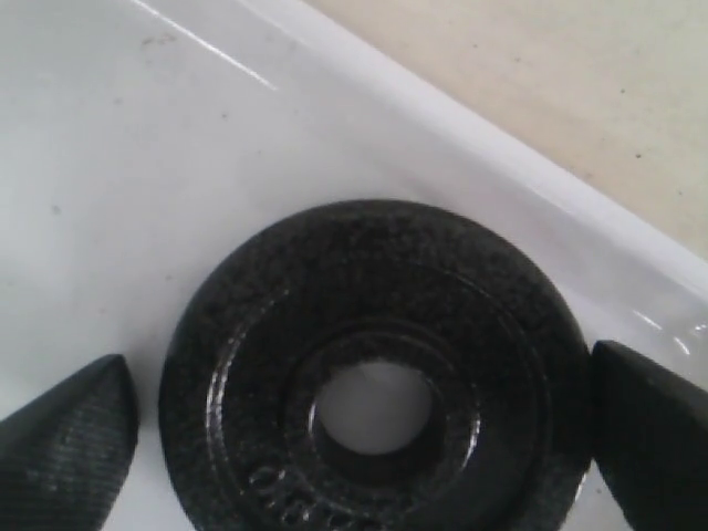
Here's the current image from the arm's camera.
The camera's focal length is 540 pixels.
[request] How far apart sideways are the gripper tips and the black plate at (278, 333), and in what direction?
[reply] left 16 mm
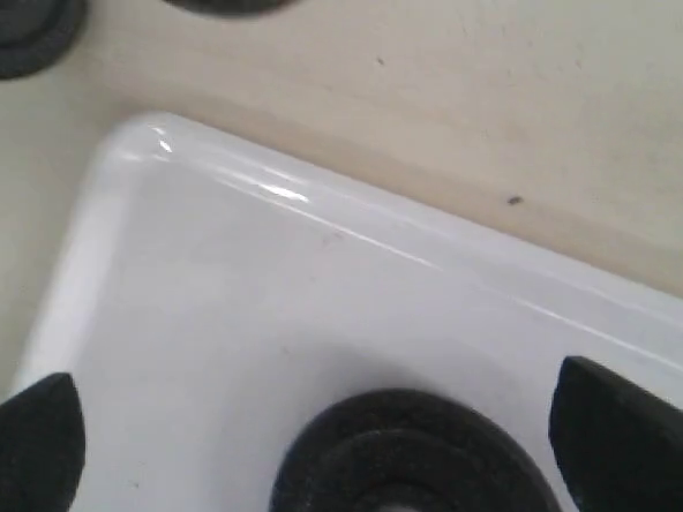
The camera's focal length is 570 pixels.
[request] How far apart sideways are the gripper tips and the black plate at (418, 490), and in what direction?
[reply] right 31 mm
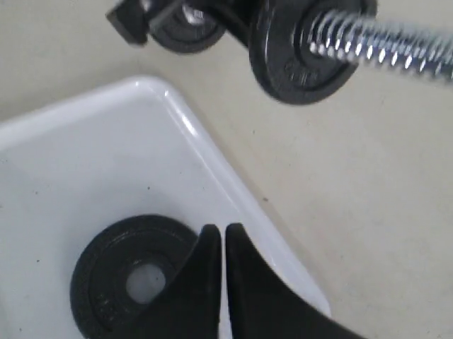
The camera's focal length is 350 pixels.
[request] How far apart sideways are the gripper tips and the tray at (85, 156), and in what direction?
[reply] left 110 mm
